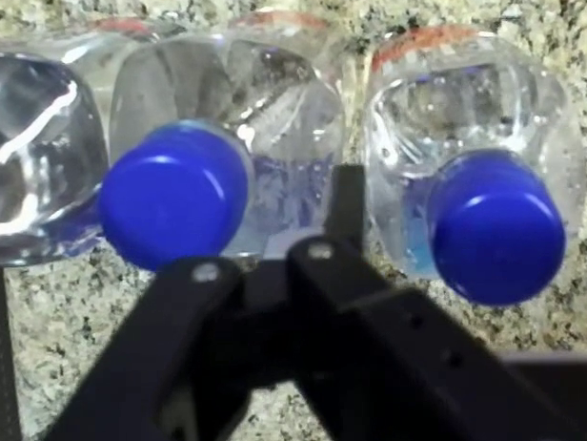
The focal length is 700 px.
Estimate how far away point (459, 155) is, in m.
0.174
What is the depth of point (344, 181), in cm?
15.8
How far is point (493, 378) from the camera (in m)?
0.082
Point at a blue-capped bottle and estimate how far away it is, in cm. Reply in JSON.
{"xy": [226, 118], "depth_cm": 17.2}
